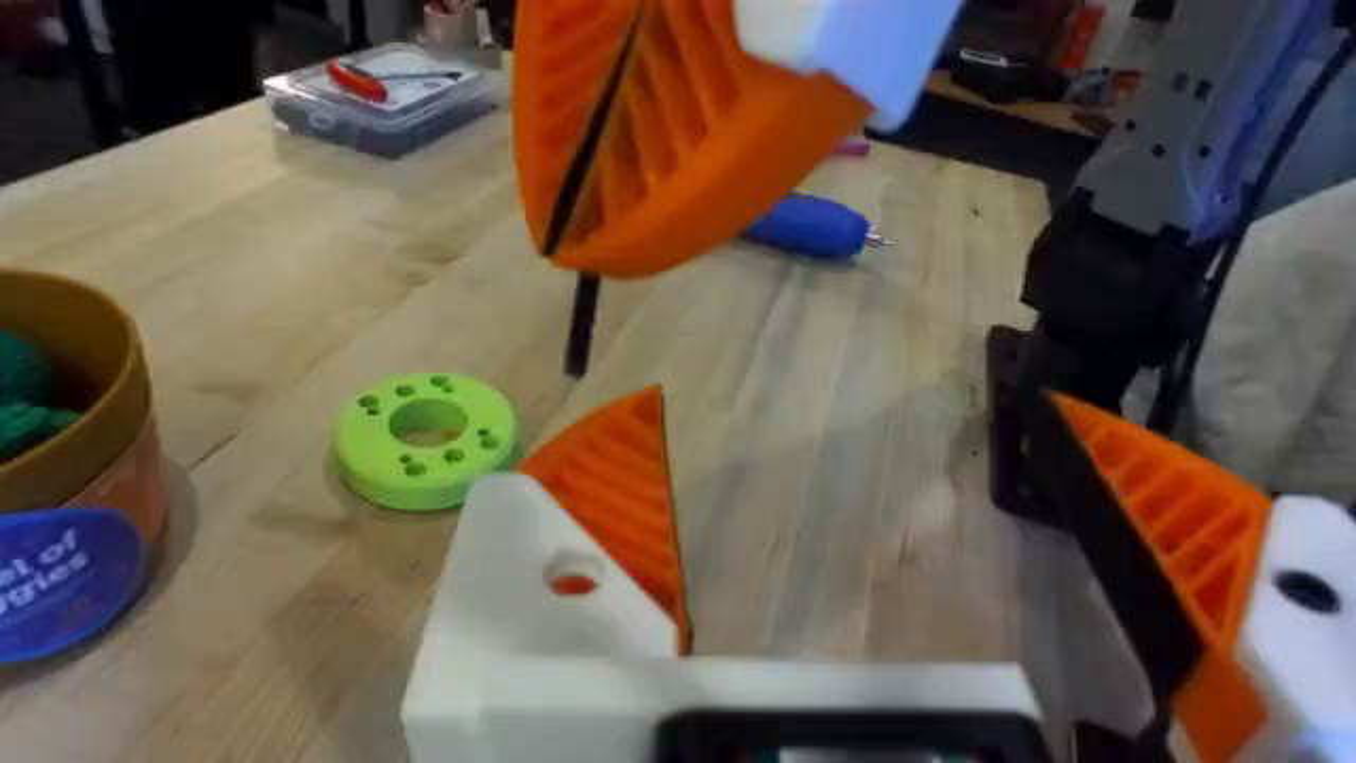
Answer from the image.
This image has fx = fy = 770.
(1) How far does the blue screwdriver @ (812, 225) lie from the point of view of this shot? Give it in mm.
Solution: 612 millimetres
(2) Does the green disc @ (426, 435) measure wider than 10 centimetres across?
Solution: no
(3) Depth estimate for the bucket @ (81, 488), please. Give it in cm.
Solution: 25.2 centimetres
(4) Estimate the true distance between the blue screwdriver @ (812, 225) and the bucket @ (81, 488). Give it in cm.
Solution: 49.8 centimetres
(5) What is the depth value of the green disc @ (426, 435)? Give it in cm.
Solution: 40.1 centimetres
